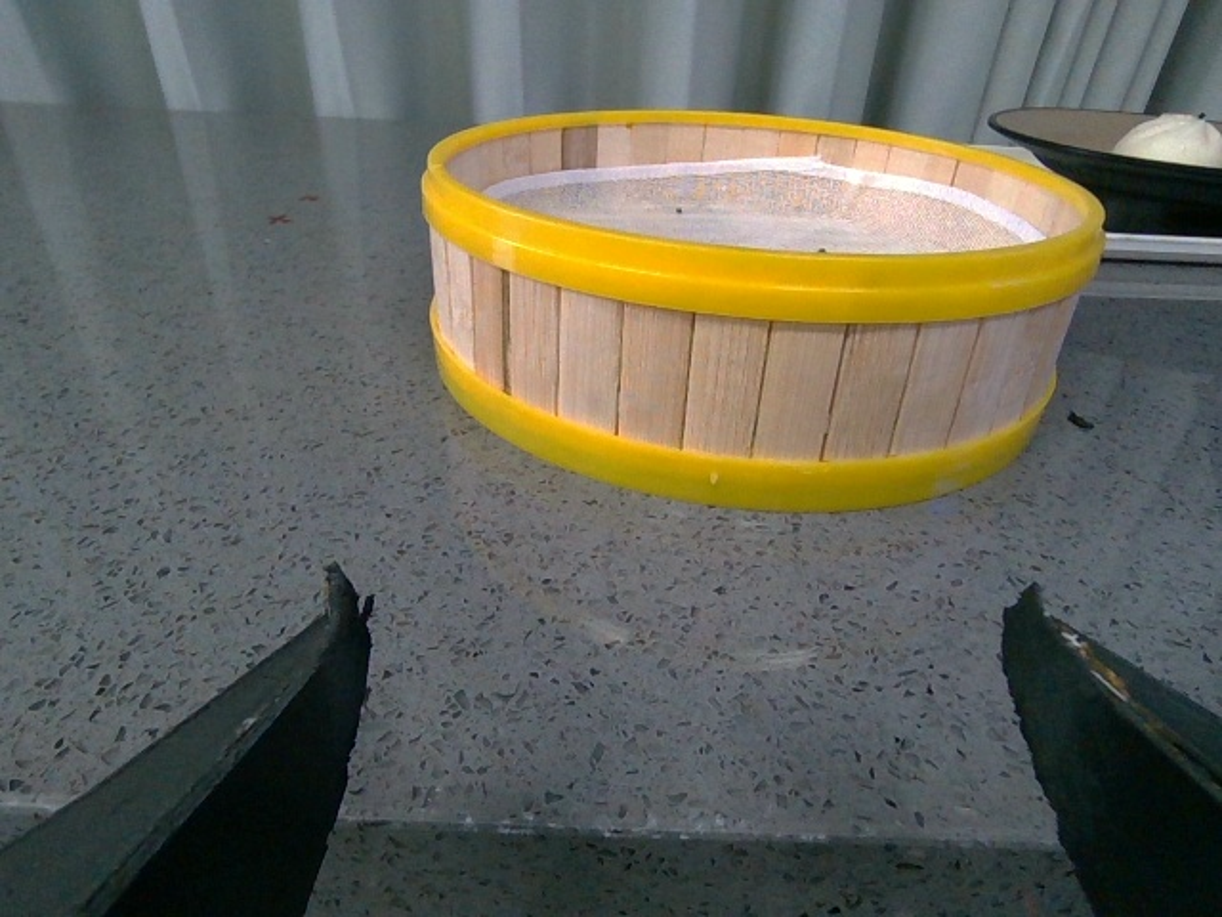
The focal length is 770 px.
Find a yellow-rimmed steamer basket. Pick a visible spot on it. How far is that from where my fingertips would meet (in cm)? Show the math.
Where the fingertips would meet: at (677, 630), depth ≈ 10.2 cm
Yellow-rimmed steamer basket: at (690, 371), depth ≈ 18.2 cm
Ahead = object depth − fingertip depth = 18.2 − 10.2 = 8.0 cm
Right of the fingertips ≈ 1.0 cm
Down from the fingertips ≈ -4.5 cm
Total distance = √(ahead² + right² + down²) = √(8.0² + 1.0² + (-4.5)²) = 9.2 cm
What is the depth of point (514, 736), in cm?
13.7
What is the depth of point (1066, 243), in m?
0.19
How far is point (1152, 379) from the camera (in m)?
0.28
